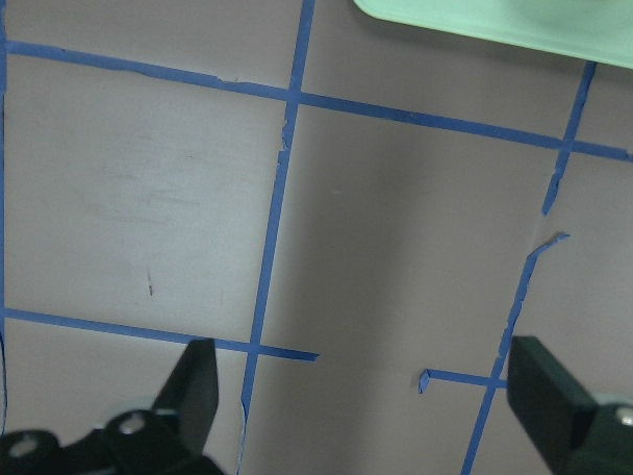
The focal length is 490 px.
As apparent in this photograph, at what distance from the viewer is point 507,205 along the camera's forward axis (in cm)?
42.6

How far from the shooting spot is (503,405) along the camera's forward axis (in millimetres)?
485

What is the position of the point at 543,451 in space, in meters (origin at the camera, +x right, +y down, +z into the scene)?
(0.056, 0.053, 0.120)

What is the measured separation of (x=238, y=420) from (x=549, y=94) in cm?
41.5

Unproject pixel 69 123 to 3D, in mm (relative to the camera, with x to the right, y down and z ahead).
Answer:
(-204, -94, 405)

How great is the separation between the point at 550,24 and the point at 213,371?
382mm

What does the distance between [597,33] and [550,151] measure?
0.10m

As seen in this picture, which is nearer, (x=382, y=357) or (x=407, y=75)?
(x=407, y=75)

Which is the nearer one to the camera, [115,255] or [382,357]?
[115,255]

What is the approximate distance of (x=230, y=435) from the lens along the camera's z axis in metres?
0.49

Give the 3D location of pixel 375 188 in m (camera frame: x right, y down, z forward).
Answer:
(0.051, -0.043, 0.422)

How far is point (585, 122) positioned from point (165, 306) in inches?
15.88

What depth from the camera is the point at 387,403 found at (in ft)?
1.59

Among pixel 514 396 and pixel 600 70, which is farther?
pixel 600 70

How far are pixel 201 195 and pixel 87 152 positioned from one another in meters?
0.10

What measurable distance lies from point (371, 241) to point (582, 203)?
189 mm

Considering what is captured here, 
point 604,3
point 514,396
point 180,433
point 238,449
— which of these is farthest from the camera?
point 238,449

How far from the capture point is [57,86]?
0.40 meters

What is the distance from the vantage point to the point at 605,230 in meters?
0.43

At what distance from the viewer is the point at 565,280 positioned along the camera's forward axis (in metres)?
0.45

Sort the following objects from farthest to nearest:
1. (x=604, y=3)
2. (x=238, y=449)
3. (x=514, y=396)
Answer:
(x=238, y=449), (x=604, y=3), (x=514, y=396)

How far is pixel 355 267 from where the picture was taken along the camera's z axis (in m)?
0.44

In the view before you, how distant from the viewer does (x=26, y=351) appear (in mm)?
467
